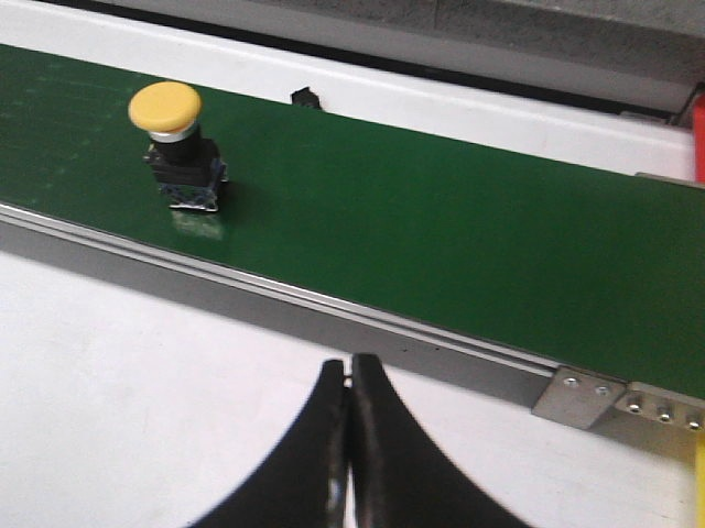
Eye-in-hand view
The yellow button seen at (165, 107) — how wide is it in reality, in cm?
3.6

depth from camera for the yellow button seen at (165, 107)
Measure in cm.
28.2

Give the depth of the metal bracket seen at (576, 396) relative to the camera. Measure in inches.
11.7

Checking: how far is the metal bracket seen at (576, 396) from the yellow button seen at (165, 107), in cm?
26.8

